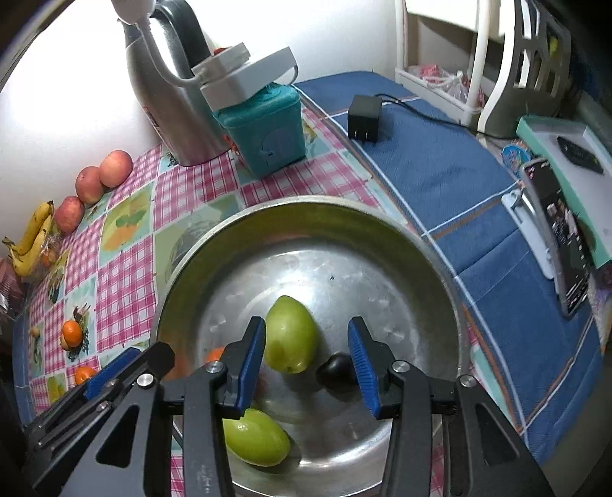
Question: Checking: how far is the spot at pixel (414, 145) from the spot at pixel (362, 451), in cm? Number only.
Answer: 32

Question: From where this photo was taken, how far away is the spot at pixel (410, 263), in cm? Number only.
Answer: 16

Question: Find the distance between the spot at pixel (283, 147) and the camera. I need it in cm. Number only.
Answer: 23

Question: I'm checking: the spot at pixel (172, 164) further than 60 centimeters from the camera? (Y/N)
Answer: N

